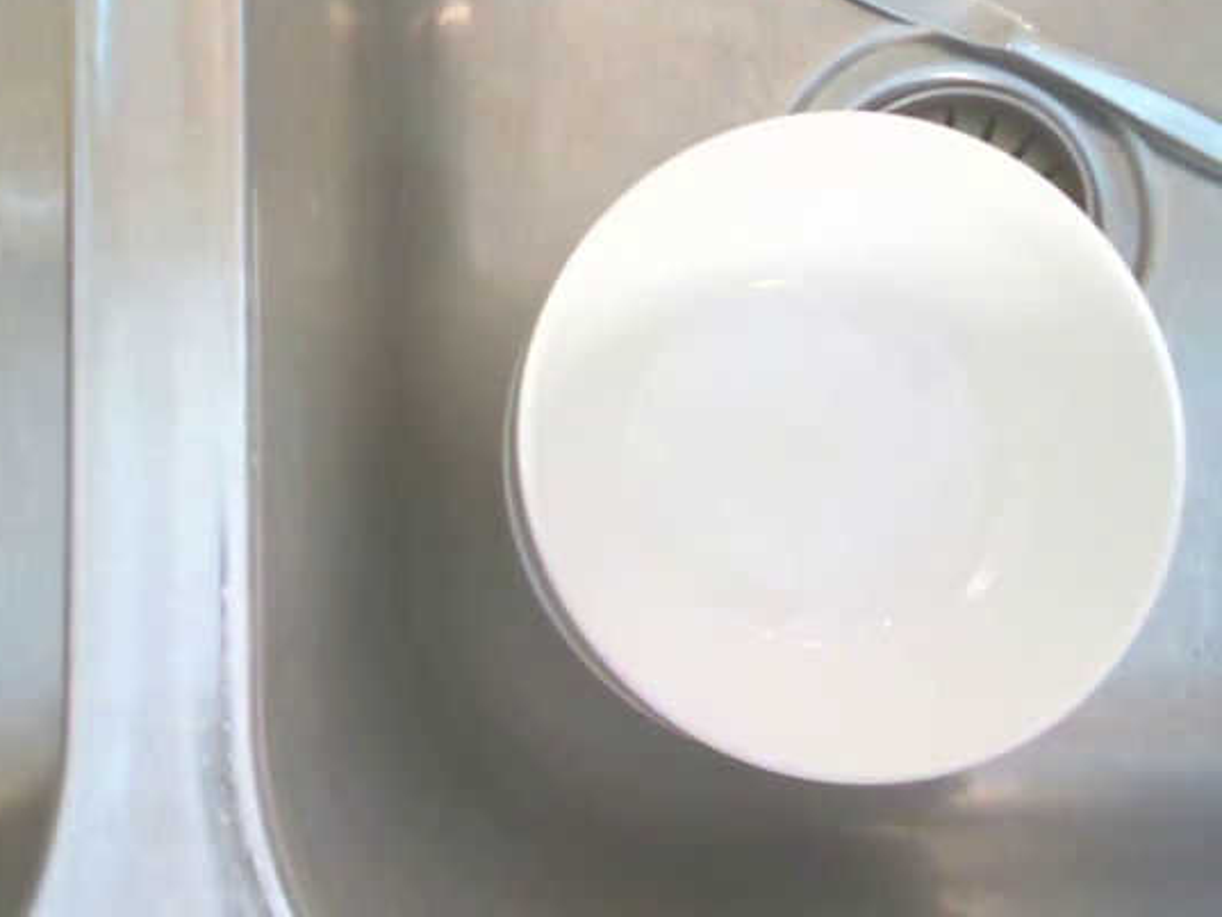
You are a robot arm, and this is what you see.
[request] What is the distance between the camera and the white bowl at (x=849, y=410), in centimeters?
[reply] 31.7
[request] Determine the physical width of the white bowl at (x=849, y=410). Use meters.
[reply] 0.144
